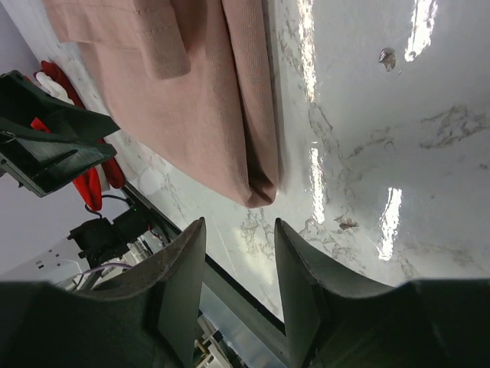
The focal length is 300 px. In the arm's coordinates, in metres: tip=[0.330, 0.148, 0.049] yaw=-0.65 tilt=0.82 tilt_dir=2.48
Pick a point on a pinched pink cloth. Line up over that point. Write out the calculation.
Pinched pink cloth: at (178, 67)
Where the gripper would land: (293, 183)
Gap right in the picture: about -0.040 m
Gap up in the picture: about 0.068 m
Picture right, in the arm's axes = (cos(yaw), sin(yaw)) = (cos(-0.65), sin(-0.65)) = (0.796, -0.605)
Picture up, in the arm's axes = (-sin(yaw), cos(yaw)) = (0.605, 0.796)
Move = gap right * picture right + gap up * picture up = -0.040 * (0.796, -0.605) + 0.068 * (0.605, 0.796) = (0.009, 0.078) m
Target = tip + move = (0.330, 0.148) + (0.009, 0.078) = (0.339, 0.226) m
Distance to move = sqrt(0.009^2 + 0.078^2) = 0.079 m
Lined up already (within 0.02 m)? 0.079 >= 0.02, so no
